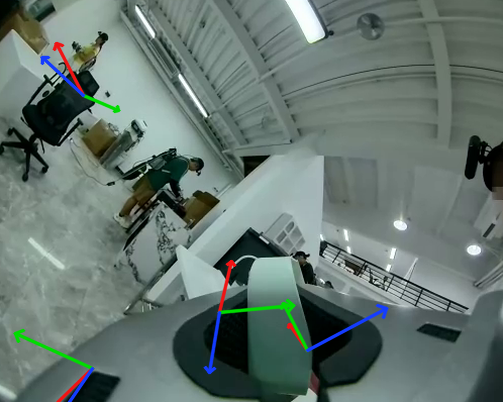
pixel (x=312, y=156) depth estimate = 1.88 meters
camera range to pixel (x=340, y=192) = 6.45 meters
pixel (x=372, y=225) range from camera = 5.59 meters
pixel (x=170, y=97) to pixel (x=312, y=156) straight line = 4.30 meters
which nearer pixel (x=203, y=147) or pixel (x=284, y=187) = pixel (x=284, y=187)
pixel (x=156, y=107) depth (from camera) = 3.59 meters
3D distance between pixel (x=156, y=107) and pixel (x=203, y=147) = 1.79 meters
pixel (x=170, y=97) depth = 3.69 meters
